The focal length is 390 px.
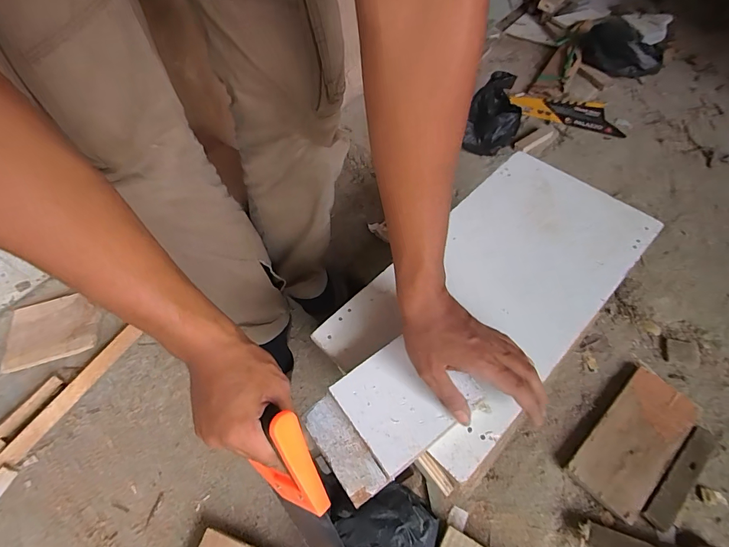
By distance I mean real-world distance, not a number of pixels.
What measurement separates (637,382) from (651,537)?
224mm

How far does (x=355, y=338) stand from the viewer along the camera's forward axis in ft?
1.50

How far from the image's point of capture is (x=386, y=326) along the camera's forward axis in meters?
0.46

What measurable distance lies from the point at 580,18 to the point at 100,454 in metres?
1.58

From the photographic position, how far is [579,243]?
51.1 cm

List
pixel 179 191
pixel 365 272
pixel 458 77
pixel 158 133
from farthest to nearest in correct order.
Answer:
pixel 365 272, pixel 179 191, pixel 158 133, pixel 458 77

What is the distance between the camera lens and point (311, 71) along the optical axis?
37.5cm

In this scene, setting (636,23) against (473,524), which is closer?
(473,524)

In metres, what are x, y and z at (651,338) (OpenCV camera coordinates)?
(0.511, 0.116, 0.693)

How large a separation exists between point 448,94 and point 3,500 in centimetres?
88.7

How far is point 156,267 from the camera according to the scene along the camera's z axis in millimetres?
278

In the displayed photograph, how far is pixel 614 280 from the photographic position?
47.2 centimetres

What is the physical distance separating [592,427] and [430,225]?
524mm

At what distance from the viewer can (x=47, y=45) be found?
303 millimetres

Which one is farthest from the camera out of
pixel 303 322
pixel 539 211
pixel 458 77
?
pixel 303 322

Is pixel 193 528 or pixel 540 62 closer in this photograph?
pixel 193 528

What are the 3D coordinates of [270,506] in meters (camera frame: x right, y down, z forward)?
(-0.144, 0.356, 0.595)

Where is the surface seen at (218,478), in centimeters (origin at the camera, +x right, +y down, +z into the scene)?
(-23.3, 32.9, 62.4)

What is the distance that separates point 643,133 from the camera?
931 millimetres

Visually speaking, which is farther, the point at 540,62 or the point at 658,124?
the point at 540,62

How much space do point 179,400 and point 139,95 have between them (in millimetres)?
533

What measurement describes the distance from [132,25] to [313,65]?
0.538 feet

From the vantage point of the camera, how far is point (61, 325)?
0.80m
